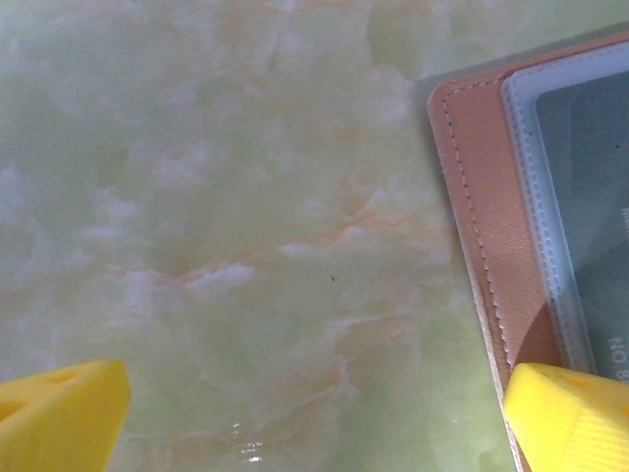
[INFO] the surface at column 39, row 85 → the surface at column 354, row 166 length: 3.5 inches
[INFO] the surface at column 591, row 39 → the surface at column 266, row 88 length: 3.2 inches
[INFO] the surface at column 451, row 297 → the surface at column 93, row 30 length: 4.6 inches
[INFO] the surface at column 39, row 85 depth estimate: 4.1 inches
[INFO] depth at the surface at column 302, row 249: 3.9 inches
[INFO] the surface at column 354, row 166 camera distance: 3.8 inches
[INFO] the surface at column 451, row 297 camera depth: 3.8 inches
